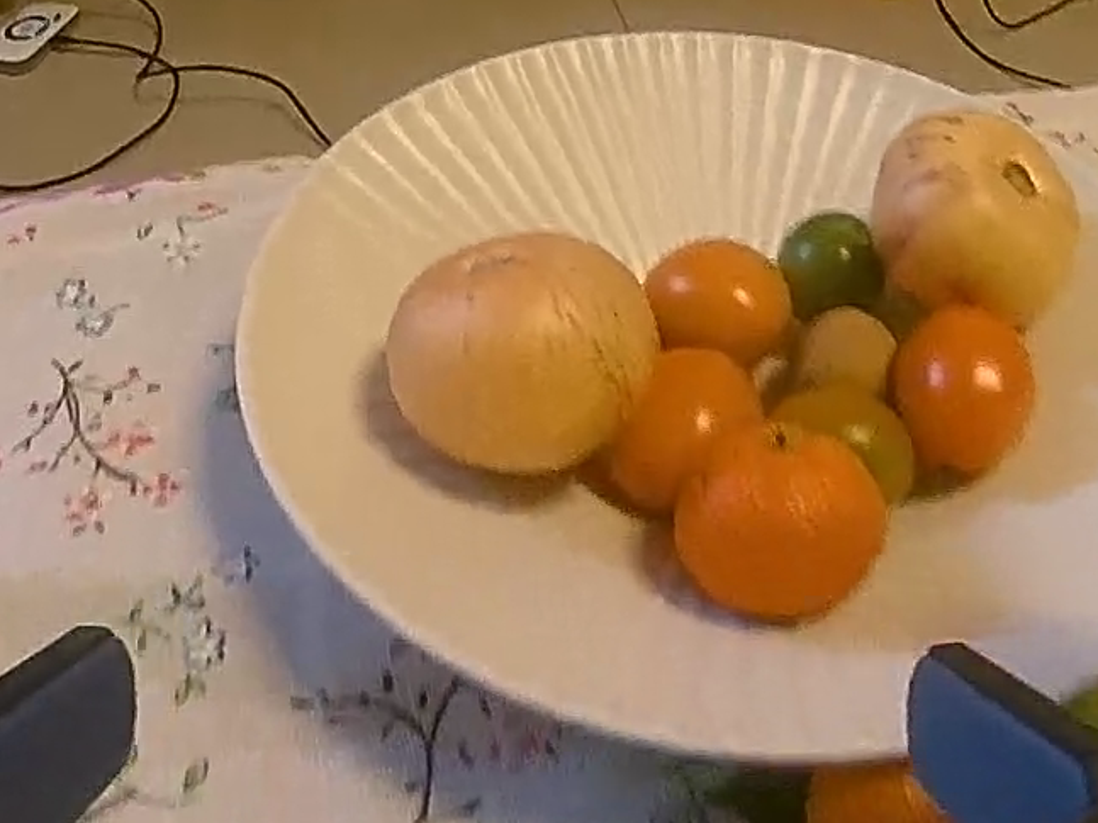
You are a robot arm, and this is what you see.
(1) Dragging a cursor across the photo from the left edge to the right edge, which would it pass first, the orange tomato near (961, 380) or the big tan round fruit near (518, 350)?
Solution: the big tan round fruit
(2) If you kept only the pixel columns with index above width / 2, would the orange tomato near (961, 380) still be visible?
Solution: yes
